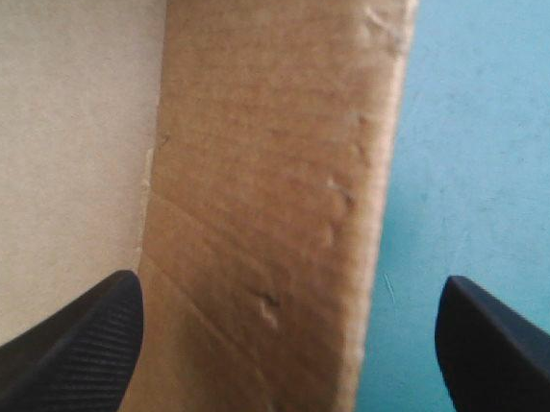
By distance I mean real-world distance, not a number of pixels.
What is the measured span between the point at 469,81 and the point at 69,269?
0.553 feet

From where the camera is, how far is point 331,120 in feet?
0.269

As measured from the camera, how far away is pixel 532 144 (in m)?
0.176

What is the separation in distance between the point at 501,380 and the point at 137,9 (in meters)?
0.165

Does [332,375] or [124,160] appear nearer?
[332,375]

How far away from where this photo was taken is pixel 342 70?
0.080m

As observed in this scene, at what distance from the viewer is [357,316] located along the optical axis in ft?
0.254

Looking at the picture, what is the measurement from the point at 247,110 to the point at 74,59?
10.6 cm

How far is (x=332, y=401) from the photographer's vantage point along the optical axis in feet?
0.262

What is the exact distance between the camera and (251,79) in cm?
10.5

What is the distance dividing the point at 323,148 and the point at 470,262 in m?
0.124

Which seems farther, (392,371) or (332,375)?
(392,371)

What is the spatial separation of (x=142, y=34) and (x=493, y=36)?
13.0 cm

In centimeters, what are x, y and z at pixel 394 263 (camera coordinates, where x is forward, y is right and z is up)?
(18.4, 4.6, -2.2)

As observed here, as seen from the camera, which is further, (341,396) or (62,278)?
(62,278)

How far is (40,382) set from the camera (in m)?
0.077

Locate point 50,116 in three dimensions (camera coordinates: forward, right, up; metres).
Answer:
(0.182, -0.085, 0.034)

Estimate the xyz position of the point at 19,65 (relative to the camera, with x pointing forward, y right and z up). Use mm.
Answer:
(180, -96, 53)

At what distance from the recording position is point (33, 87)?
0.593ft

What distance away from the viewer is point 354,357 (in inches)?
3.07

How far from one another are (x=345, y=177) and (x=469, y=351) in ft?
0.176
